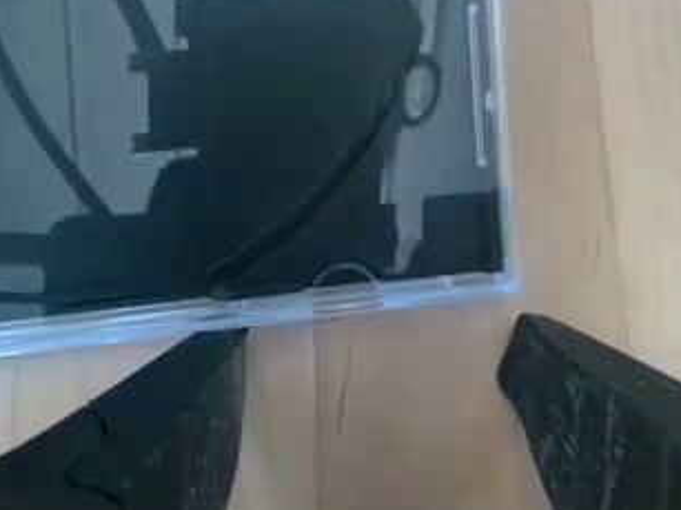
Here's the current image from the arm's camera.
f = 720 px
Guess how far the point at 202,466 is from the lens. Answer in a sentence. Relative to the camera, the point at 202,466 sits at a depth of 8.7 cm.
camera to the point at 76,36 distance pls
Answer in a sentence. The camera sees the point at 76,36 at a depth of 11.2 cm.
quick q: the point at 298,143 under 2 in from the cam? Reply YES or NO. NO
